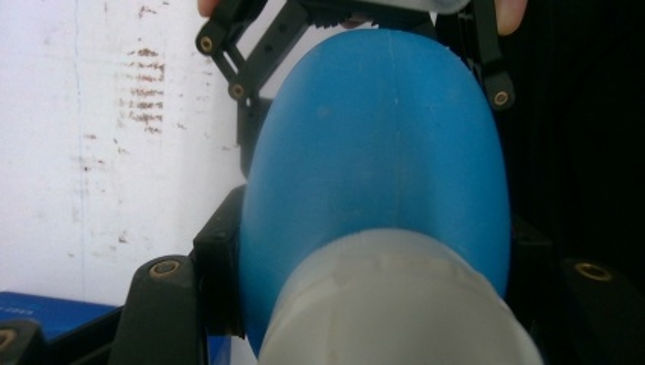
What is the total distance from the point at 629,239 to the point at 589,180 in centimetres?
7.2

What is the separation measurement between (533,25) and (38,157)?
51.0 cm

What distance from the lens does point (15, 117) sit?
11.91 inches

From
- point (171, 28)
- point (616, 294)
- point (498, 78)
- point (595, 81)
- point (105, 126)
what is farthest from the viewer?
point (595, 81)

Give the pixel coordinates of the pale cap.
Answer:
(396,303)

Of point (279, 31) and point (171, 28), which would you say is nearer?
point (279, 31)

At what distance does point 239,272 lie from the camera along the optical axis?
0.249 ft

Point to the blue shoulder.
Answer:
[381,152]

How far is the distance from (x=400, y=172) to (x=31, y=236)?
0.411 meters

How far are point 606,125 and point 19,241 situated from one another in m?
0.600

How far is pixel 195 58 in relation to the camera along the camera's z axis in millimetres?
286

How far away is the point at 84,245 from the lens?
0.330 meters

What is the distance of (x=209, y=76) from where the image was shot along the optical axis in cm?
28.9

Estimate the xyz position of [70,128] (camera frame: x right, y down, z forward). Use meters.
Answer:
(-0.234, -0.050, 0.303)

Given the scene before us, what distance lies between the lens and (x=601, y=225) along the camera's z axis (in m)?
0.348

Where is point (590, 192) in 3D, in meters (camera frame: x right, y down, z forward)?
(0.281, 0.010, 0.343)

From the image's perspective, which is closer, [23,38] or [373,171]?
[373,171]

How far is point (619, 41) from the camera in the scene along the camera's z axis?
0.324 meters

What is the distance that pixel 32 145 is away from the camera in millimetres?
308
